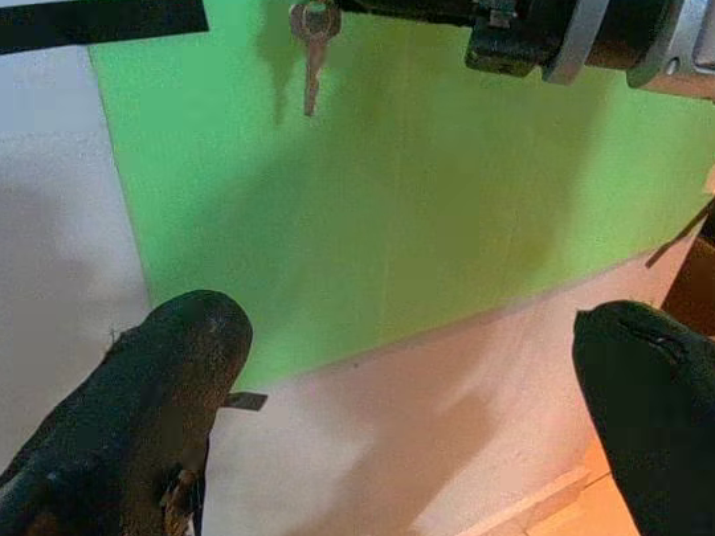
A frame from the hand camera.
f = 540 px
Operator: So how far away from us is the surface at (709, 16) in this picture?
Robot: Approximately 172 mm.
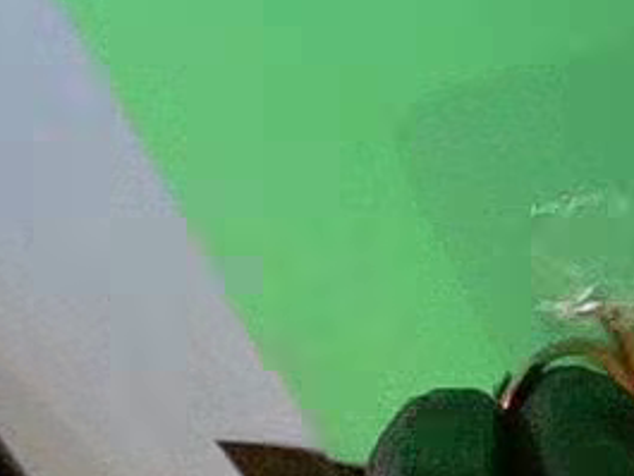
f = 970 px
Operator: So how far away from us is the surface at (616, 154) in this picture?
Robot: Approximately 82 mm.
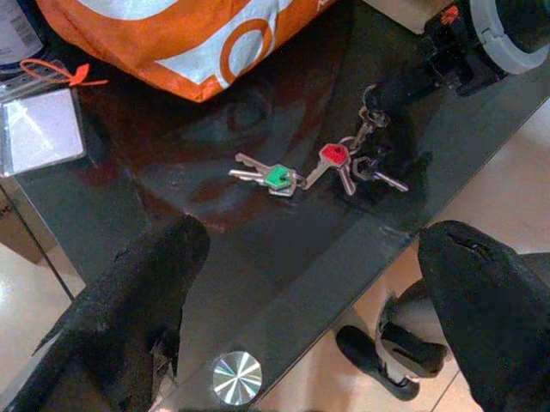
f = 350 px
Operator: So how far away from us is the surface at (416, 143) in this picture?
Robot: Approximately 283 mm.
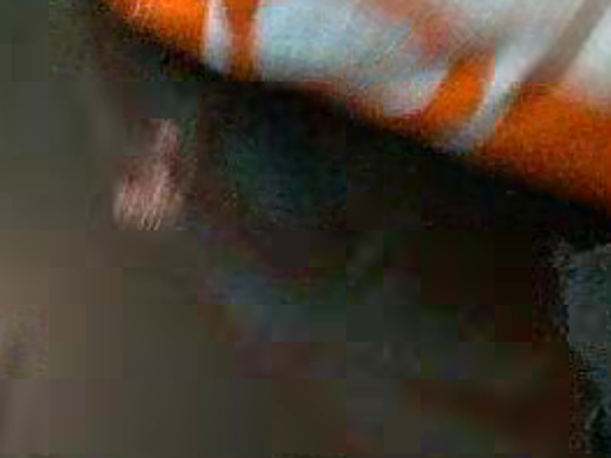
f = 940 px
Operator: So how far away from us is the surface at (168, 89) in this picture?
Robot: Approximately 201 mm.
